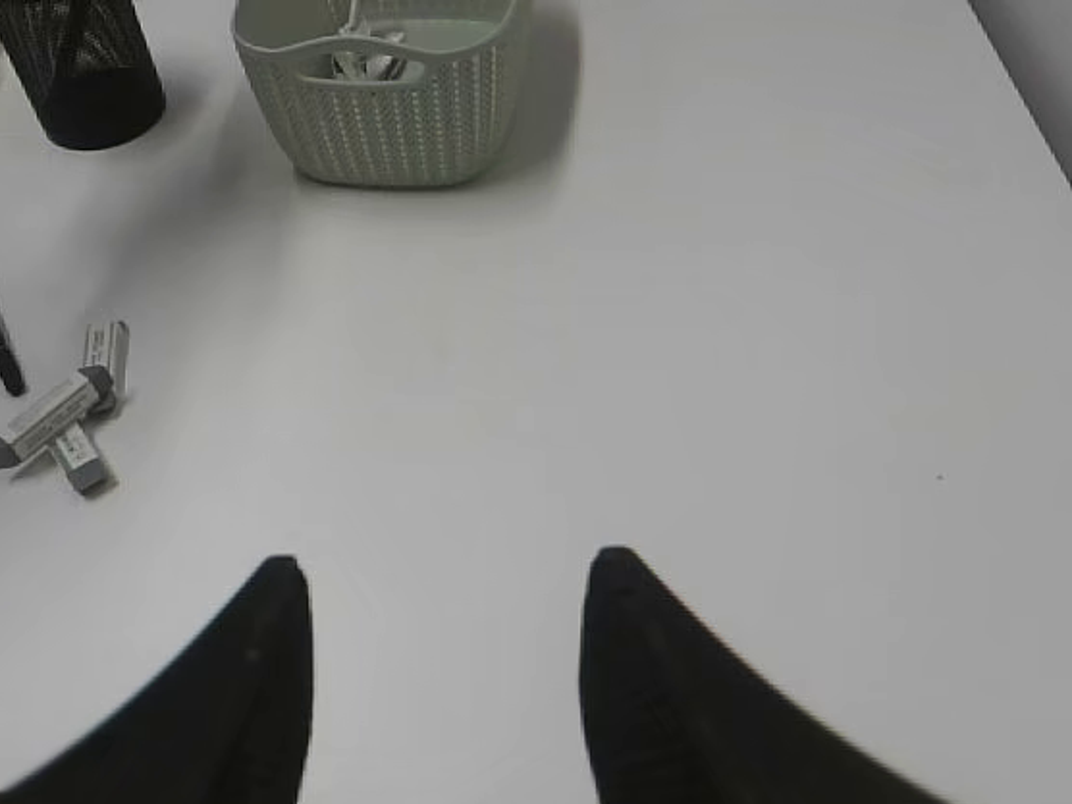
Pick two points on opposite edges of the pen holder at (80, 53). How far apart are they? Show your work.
Actual size ≈ 7.5 cm
Edges: (23, 87), (145, 43)
Apparent size = √((145 − 23)² + (87 − 43)²) = 130 px
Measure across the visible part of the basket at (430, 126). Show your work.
Actual size ≈ 13.8 cm
Edges: (255, 93), (517, 93)
Apparent size = 517 − 255 = 262 px
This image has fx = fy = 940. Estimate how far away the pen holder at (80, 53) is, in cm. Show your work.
Depth = focal length × actual size ÷ apparent size = 940 × 7.5 ÷ 130 = 54.2 cm
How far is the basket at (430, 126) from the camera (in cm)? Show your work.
Depth = focal length × actual size ÷ apparent size = 940 × 13.8 ÷ 262 = 49.5 cm
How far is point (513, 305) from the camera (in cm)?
47.6
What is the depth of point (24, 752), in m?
0.354
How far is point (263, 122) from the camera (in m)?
0.588
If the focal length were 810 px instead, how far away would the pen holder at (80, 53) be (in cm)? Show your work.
Depth = focal length × actual size ÷ apparent size = 810 × 7.5 ÷ 130 = 46.7 cm
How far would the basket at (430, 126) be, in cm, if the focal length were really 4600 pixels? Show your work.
Depth = focal length × actual size ÷ apparent size = 4600 × 13.8 ÷ 262 = 242.3 cm
